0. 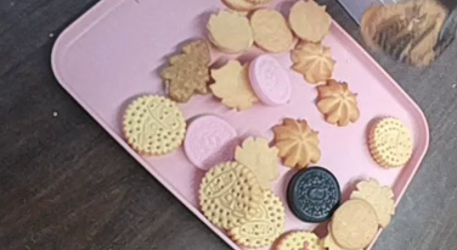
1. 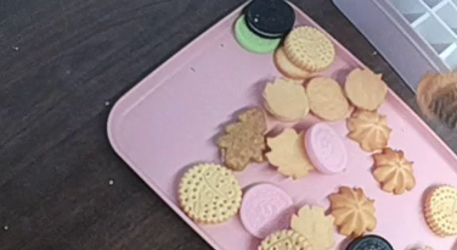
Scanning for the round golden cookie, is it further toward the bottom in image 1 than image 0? Yes.
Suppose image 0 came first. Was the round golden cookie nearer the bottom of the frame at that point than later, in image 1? No.
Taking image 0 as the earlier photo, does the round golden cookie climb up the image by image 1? No.
